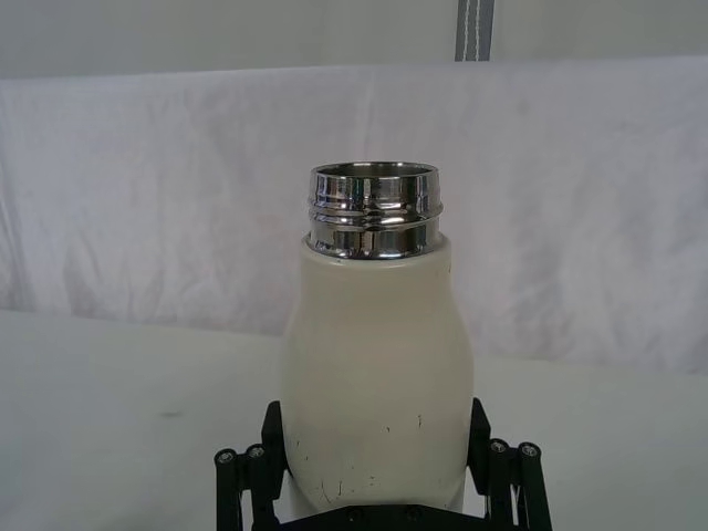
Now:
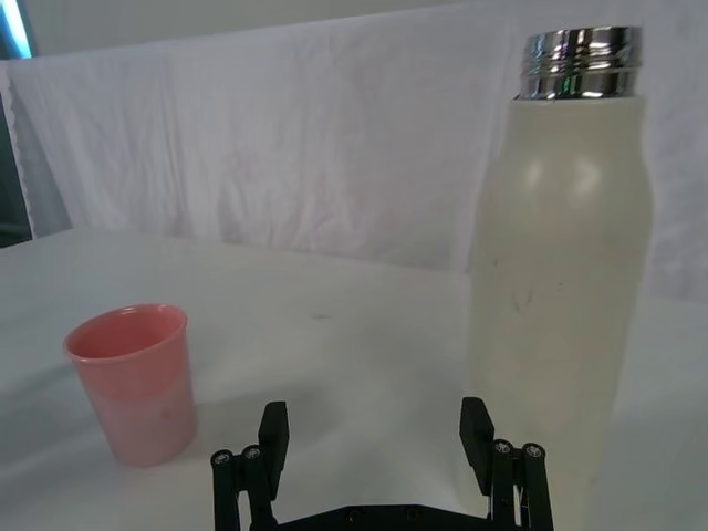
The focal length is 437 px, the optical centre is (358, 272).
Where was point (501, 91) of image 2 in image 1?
[365, 154]
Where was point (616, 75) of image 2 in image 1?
[413, 231]
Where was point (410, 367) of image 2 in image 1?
hidden
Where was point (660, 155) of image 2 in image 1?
[515, 220]
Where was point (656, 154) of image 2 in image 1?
[511, 218]
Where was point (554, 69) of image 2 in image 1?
[343, 220]
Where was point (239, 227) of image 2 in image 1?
[92, 293]
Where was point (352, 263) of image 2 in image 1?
[219, 336]
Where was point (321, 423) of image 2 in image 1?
out of view
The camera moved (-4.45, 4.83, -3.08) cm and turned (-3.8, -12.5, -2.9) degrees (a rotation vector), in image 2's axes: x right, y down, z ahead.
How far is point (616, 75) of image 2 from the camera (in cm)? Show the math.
Match in image 1: (413, 231)
Lens distortion: small
Corrected for the turn = (413, 231) rotated by (3.8, 12.5, 2.9) degrees = (518, 204)
Parallax in y = 204 − 75 = 129 px
Pixels from centre = 204 − 272 = -68 px
Depth = (focal length × move down − pixels from centre × move ahead) / parallax = (437 × 4.83 − (-68) × (-3.08)) / 129 = (2110.71 − 209.44) / 129 = 1901.27 / 129 = 14.7 cm
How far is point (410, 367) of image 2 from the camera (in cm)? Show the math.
Match in image 1: hidden, so can't triangulate
Depth ≈ 35.8 cm
